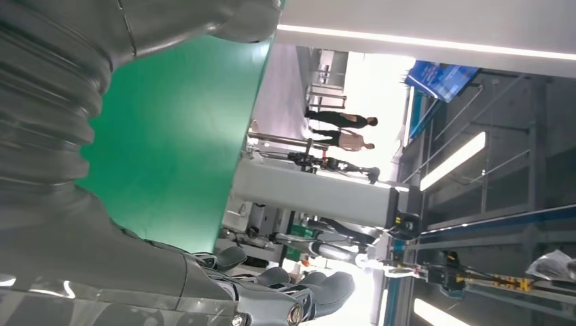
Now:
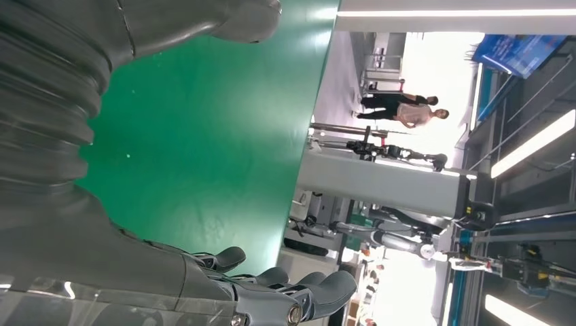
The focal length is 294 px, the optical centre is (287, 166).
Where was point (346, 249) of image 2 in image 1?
[285, 260]
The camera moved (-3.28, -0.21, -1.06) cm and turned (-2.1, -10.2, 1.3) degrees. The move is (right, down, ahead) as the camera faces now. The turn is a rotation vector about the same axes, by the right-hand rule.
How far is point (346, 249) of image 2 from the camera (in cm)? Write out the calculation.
Same point in image 1: (285, 260)
Lens distortion: small
Without the rotation = (285, 260) rotated by (2.1, 10.2, -1.3) degrees = (340, 249)
Disparity in x = 340 - 346 = -6 px, too small to triangulate
Depth ≈ 174.3 cm
